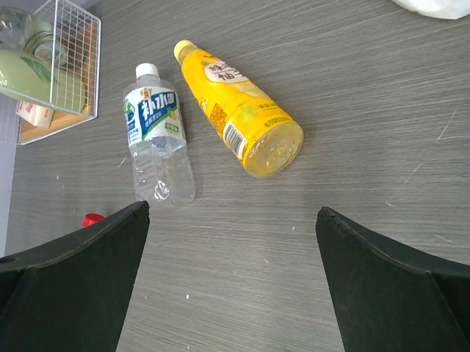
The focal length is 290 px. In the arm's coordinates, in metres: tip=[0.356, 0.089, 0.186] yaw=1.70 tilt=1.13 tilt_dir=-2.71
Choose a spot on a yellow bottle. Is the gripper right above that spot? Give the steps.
Yellow bottle: pixel (263, 136)
Going straight down, the gripper lands at: (324, 217)
Offset right in the image ~ -0.029 m
Offset up in the image ~ 0.070 m
Image right, in the arm's axes = (cos(yaw), sin(yaw)) = (cos(1.70), sin(1.70)) = (-0.129, 0.992)
Image up, in the arm's axes = (-sin(yaw), cos(yaw)) = (-0.992, -0.129)
Move = offset right * image right + offset up * image up = -0.029 * (-0.129, 0.992) + 0.070 * (-0.992, -0.129) = (-0.066, -0.038) m
Target = tip + move = (0.356, 0.089) + (-0.066, -0.038) = (0.290, 0.051) m
Length of the move = sqrt((-0.066)**2 + (-0.038)**2) = 0.076 m
Lined up (within 0.02 m)? 0.076 >= 0.02, so no
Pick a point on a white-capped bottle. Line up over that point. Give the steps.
White-capped bottle: pixel (164, 180)
Going straight down, the gripper lands at: (324, 217)
Offset right in the image ~ -0.167 m
Offset up in the image ~ 0.044 m
Image right, in the arm's axes = (cos(yaw), sin(yaw)) = (cos(1.70), sin(1.70)) = (-0.129, 0.992)
Image up, in the arm's axes = (-sin(yaw), cos(yaw)) = (-0.992, -0.129)
Move = offset right * image right + offset up * image up = -0.167 * (-0.129, 0.992) + 0.044 * (-0.992, -0.129) = (-0.022, -0.171) m
Target = tip + move = (0.356, 0.089) + (-0.022, -0.171) = (0.334, -0.082) m
Length of the move = sqrt((-0.022)**2 + (-0.171)**2) = 0.172 m
Lined up before the move (within 0.02 m)? 0.172 >= 0.02, so no
